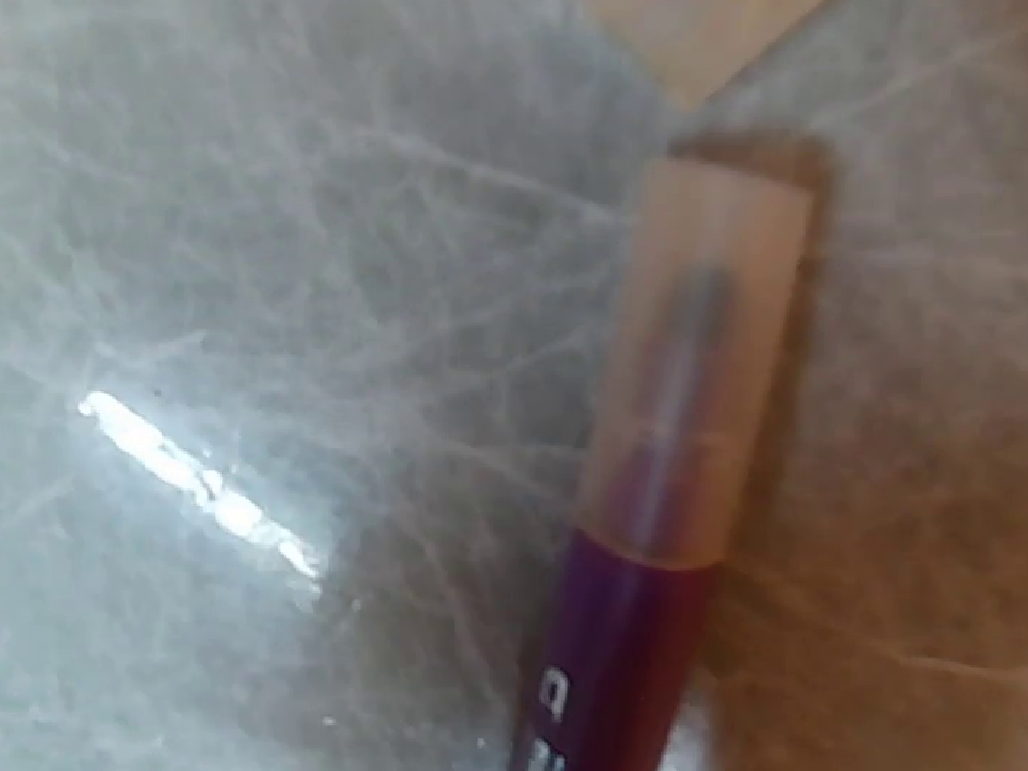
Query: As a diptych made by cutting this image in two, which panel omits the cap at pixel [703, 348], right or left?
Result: Left
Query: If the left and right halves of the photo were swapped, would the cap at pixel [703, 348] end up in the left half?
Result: Yes
